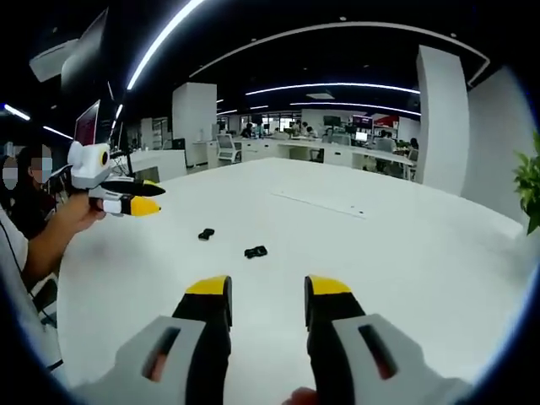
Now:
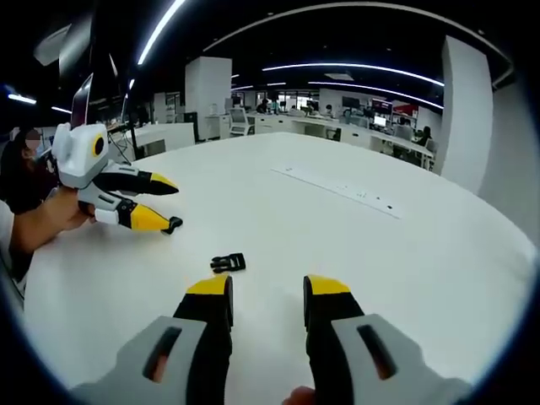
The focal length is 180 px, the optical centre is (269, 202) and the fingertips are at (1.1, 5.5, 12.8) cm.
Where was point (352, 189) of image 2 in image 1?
[338, 204]
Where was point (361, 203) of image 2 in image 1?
[348, 214]
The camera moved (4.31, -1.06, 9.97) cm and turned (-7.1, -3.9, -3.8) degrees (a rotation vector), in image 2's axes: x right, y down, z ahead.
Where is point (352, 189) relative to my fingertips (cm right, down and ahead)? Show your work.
In image 1: (338, 204)
Lens distortion: small
Without the rotation = (338, 204) rotated by (7.1, 3.9, 3.8) degrees = (353, 187)
Disparity in y = 187 - 189 = -2 px, too small to triangulate
Estimated depth: about 32.3 cm
Right of the camera: about 16.1 cm
Down from the camera: about -2.5 cm
Offset = (right, down, depth) - fingertips = (16.1, -2.5, 32.3) - (1.1, 5.5, 12.8) = (15.0, -8.0, 19.5) cm
Would closing now pinch that exact spot? no
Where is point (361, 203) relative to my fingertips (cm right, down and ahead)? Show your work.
In image 1: (348, 214)
Lens distortion: small
Without the rotation = (348, 214) rotated by (7.1, 3.9, 3.8) degrees = (363, 197)
Disparity in y = 197 - 203 = -6 px, too small to triangulate
Estimated depth: about 27.6 cm
Right of the camera: about 15.6 cm
Down from the camera: about 0.2 cm
Offset = (right, down, depth) - fingertips = (15.6, 0.2, 27.6) - (1.1, 5.5, 12.8) = (14.5, -5.3, 14.8) cm
Would closing now pinch that exact spot? no
